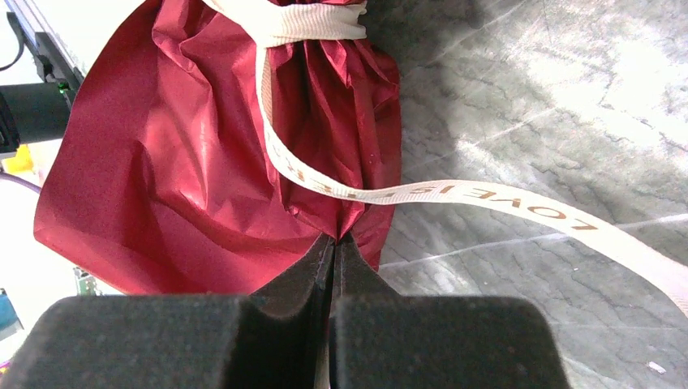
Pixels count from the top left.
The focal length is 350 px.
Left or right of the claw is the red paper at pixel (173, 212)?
left
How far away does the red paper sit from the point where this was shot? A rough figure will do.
~16 cm
